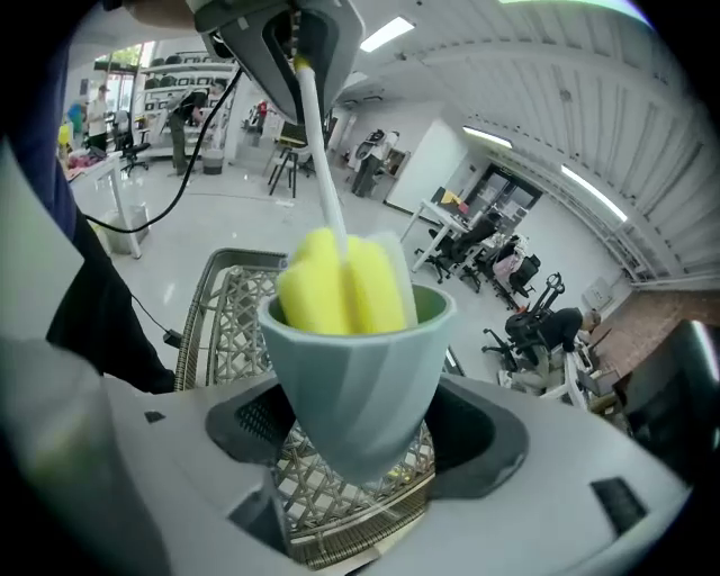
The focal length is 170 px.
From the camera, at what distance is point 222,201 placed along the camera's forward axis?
144.2 cm

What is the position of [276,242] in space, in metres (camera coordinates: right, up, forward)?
(-0.760, 0.400, 1.379)

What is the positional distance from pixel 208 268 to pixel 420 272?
2.100 meters

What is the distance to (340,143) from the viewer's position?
14.477 ft

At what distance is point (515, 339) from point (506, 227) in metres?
3.515

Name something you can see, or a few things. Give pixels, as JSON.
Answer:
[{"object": "grey-green cup", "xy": [356, 371]}]

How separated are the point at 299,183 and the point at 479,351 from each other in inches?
139.58

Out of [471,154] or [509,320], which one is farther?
[471,154]

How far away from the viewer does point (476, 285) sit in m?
2.752

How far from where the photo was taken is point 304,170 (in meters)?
3.223

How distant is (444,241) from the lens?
2.017 meters

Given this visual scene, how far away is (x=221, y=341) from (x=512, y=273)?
4355mm

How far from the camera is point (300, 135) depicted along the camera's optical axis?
243.9 centimetres

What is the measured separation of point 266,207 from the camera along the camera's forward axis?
5.501 feet

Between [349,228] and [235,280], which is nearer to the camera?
[235,280]

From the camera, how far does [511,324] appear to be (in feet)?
4.610

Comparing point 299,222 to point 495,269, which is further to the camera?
point 495,269

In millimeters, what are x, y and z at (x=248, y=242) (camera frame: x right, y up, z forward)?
(-955, 378, 1237)
